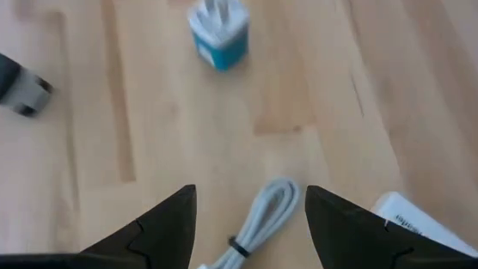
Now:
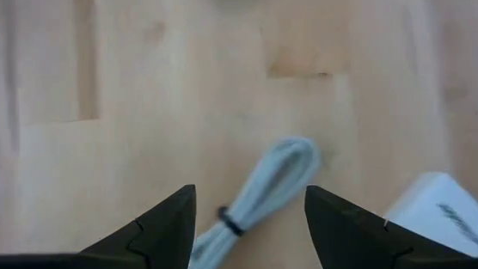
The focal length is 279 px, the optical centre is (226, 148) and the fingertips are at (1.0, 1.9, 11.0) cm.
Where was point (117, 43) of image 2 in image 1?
[145, 122]
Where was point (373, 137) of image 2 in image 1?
[341, 171]
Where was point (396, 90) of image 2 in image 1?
[354, 133]
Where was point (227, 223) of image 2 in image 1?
[235, 248]
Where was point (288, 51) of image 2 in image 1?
[268, 115]
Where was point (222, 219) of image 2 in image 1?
[232, 245]
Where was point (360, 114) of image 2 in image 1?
[328, 155]
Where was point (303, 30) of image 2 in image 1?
[277, 97]
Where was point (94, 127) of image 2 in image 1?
[133, 187]
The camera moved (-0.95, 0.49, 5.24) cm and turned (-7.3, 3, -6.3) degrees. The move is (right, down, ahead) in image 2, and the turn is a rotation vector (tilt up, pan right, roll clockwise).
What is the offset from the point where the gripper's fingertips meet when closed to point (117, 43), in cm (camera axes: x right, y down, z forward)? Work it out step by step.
Same point in image 1: (145, 122)
Lens distortion: small
With the camera's turn undone = (145, 122) rotated by (7.3, -3, 6.3) degrees = (132, 75)
Parallax in y = 75 - 43 = 32 px
Pixels from centre = 75 - 148 = -73 px
Depth = (focal length * move down - pixels from centre * move ahead) / parallax = (279 * 0.49 - (-73) * 5.24) / 32 = (136.71 - (-382.52)) / 32 = 519.23 / 32 = 16.2 cm
Right of the camera = (x - centre x) * depth / focal length = (117 - 226) * 16.2 / 279 = -6.3 cm
Down from the camera = (y - centre y) * depth / focal length = (43 - 148) * 16.2 / 279 = -6.1 cm
From the fingertips = (right, down, depth) - fingertips = (-6.3, -6.1, 16.2) - (1.0, 1.9, 11.0) = (-7.3, -8.0, 5.2) cm
Would closing now pinch that exact spot? no
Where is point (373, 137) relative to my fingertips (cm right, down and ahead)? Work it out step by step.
Same point in image 1: (341, 171)
Lens distortion: small
With the camera's turn undone = (341, 171) rotated by (7.3, -3, 6.3) degrees = (323, 147)
Parallax in x = 323 - 373 = -50 px
Pixels from centre = 323 - 226 = 97 px
Depth = (focal length * move right - pixels from centre * move ahead) / parallax = (279 * (-0.95) - 97 * 5.24) / (-50) = (-265.05 - 508.28) / (-50) = -773.33 / (-50) = 15.5 cm
Right of the camera = (x - centre x) * depth / focal length = (373 - 226) * 15.5 / 279 = 8.2 cm
Down from the camera = (y - centre y) * depth / focal length = (137 - 148) * 15.5 / 279 = -0.6 cm
From the fingertips = (right, down, depth) - fingertips = (8.2, -0.6, 15.5) - (1.0, 1.9, 11.0) = (7.2, -2.5, 4.5) cm
Would closing now pinch that exact spot? no
